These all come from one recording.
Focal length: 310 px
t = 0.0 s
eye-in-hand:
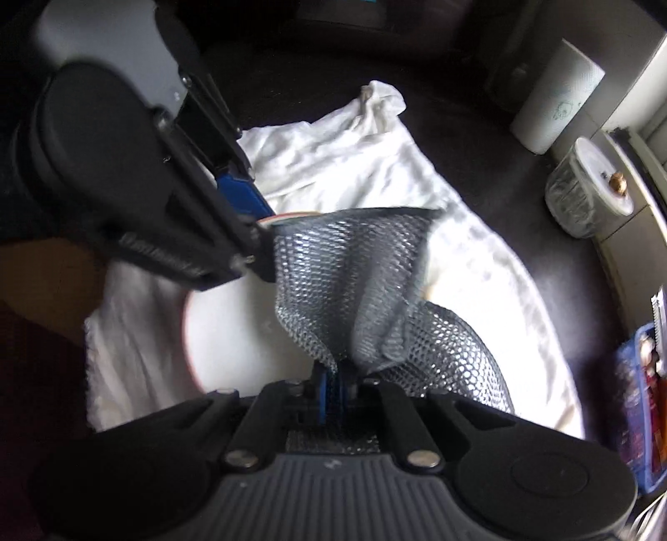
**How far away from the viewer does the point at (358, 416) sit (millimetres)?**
96

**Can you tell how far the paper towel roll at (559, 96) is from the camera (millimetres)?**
263

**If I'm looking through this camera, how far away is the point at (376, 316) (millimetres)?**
113

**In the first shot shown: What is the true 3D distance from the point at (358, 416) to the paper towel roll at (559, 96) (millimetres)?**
449

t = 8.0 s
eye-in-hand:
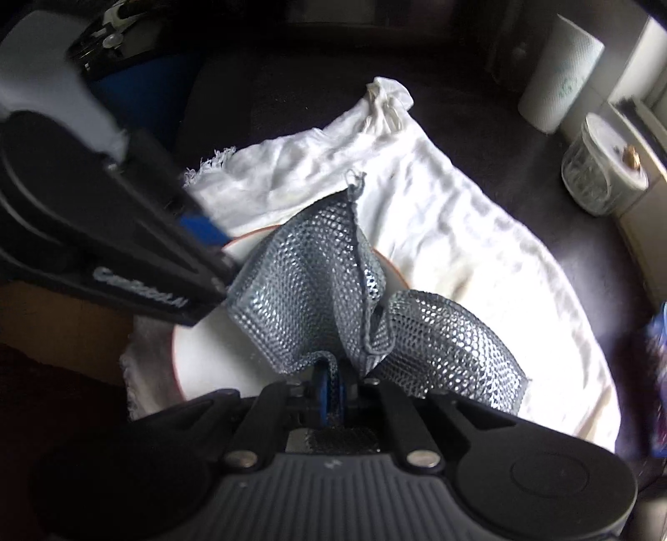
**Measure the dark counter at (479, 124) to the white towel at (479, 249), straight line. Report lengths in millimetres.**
196

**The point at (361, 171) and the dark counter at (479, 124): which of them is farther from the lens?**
dark counter at (479, 124)

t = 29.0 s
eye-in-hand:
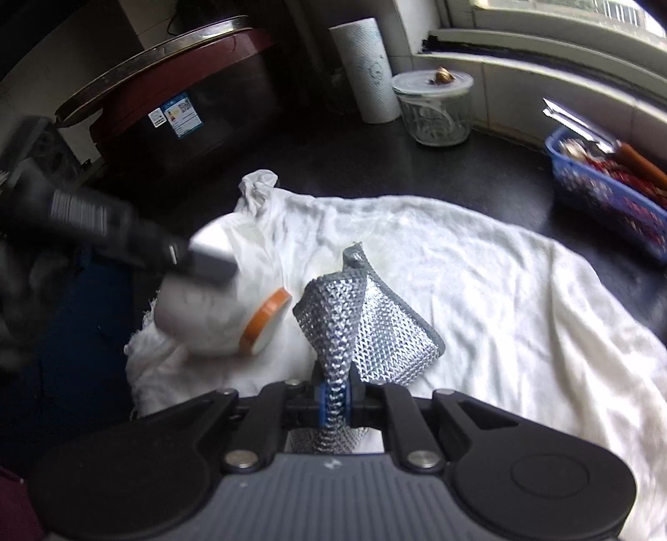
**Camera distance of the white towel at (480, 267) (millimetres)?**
224

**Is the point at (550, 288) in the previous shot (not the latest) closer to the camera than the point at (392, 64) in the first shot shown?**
yes

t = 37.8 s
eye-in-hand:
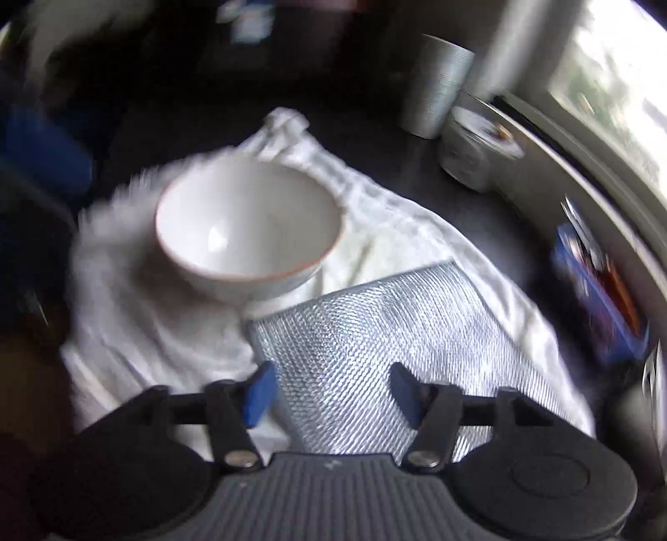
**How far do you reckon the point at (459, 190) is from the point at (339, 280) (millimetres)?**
252

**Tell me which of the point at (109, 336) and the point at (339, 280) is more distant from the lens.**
point at (339, 280)

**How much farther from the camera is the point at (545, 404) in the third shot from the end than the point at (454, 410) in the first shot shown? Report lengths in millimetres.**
106

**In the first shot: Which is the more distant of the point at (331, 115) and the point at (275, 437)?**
point at (331, 115)

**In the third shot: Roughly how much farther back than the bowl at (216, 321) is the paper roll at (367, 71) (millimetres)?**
200

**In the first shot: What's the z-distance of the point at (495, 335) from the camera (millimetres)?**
217

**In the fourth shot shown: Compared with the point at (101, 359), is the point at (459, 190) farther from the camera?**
yes

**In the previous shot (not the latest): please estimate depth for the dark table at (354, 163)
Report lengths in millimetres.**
385

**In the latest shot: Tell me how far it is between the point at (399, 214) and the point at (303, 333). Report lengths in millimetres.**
174

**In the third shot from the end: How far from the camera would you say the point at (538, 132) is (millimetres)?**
322

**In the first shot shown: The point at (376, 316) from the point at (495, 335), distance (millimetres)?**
154

